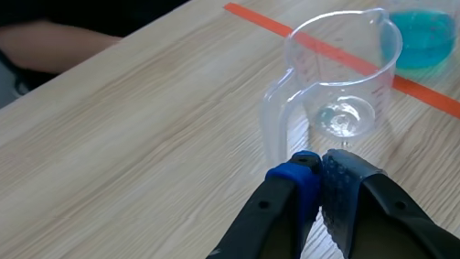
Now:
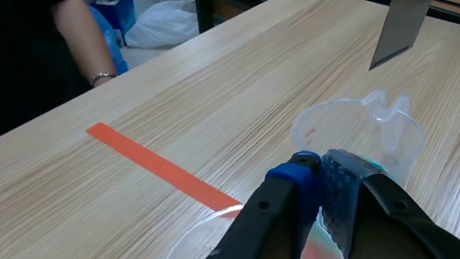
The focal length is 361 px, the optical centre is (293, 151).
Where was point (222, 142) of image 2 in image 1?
[321, 11]
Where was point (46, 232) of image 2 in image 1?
[204, 64]
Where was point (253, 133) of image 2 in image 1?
[345, 5]
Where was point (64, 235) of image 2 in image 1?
[216, 66]
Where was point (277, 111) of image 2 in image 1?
out of view
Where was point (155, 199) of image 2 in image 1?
[273, 46]
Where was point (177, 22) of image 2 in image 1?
out of view
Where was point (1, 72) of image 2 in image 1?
out of view
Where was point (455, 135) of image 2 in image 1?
out of view
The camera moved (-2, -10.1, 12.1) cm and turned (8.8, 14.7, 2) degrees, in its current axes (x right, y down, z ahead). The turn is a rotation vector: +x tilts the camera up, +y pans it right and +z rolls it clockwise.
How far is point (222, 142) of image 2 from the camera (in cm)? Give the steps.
Match in image 1: (321, 11)
Lens distortion: small
Corrected for the turn = (321, 11) rotated by (-8.8, -14.7, -2) degrees = (224, 71)
Shift in y = 71 − 142 = -71 px
Pixels from centre = 71 − 151 = -80 px
Depth = (focal length × move down − pixels from centre × move ahead) / shift = (361 × (-10.1) − (-80) × 12.1) / (-71) = (-3646.1 − (-968)) / (-71) = -2678.1 / (-71) = 37.7 cm
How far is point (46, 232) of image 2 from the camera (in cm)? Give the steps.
Match in image 1: (204, 64)
Lens distortion: small
Corrected for the turn = (204, 64) rotated by (-8.8, -14.7, -2) degrees = (98, 120)
Shift in y = 120 − 232 = -112 px
Pixels from centre = 120 − 151 = -31 px
Depth = (focal length × move down − pixels from centre × move ahead) / shift = (361 × (-10.1) − (-31) × 12.1) / (-112) = (-3646.1 − (-375.1)) / (-112) = -3271 / (-112) = 29.2 cm
